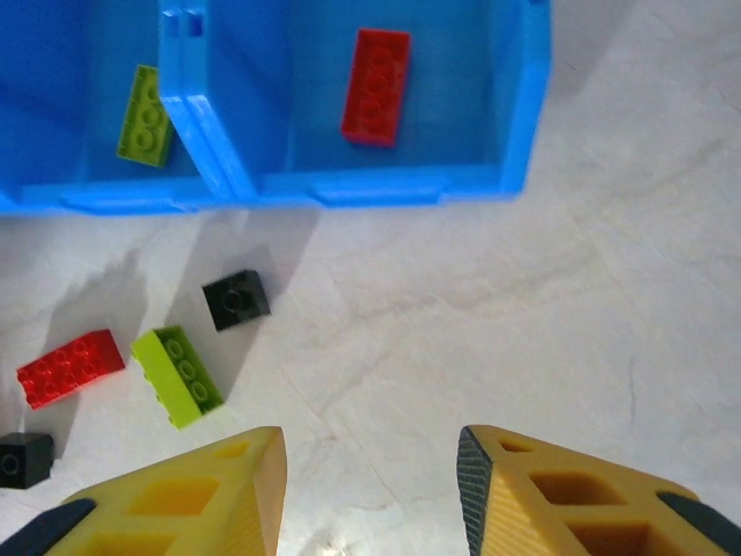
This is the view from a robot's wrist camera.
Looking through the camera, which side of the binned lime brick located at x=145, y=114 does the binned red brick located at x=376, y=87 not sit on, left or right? left
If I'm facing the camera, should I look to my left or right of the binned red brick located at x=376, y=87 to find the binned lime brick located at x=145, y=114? right
